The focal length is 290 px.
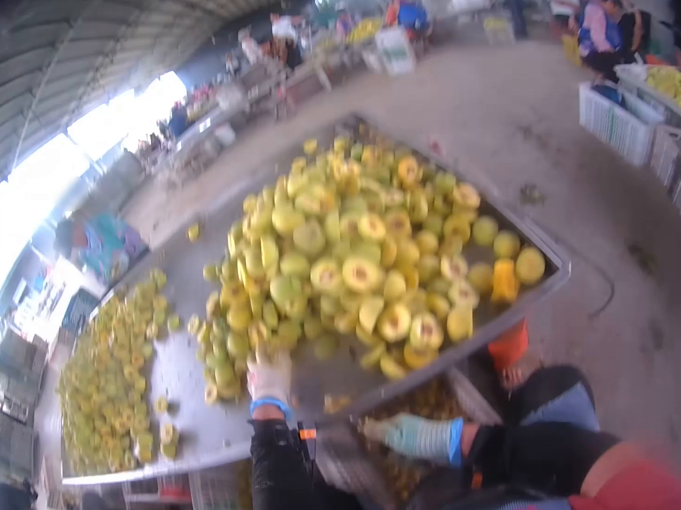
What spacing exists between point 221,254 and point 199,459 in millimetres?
720

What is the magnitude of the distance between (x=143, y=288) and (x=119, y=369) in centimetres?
43.4

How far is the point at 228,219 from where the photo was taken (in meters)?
1.153

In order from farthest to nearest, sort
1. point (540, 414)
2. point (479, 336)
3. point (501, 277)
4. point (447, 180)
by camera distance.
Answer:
point (447, 180)
point (501, 277)
point (479, 336)
point (540, 414)

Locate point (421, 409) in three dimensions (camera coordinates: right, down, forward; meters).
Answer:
(0.249, 0.465, 0.751)

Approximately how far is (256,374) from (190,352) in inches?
16.95

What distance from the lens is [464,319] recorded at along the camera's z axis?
41.5 cm

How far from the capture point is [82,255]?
1.425m

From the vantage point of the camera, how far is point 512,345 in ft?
1.929

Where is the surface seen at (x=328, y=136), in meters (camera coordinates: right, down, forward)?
(-0.050, -0.519, 1.172)

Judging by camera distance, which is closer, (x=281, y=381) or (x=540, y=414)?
(x=540, y=414)

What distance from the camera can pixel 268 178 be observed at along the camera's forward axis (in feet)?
4.036

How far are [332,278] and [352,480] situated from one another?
1.631ft

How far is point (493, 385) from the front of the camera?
725mm

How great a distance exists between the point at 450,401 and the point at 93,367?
1.367 meters

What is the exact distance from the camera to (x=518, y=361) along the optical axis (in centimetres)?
73.4

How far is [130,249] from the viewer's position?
138.3 centimetres

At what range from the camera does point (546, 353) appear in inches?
28.03

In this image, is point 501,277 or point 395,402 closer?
point 501,277

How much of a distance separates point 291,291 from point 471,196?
1.424 ft

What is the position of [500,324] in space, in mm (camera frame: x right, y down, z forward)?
(256, 106, 393)

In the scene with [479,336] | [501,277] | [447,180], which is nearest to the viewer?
[479,336]
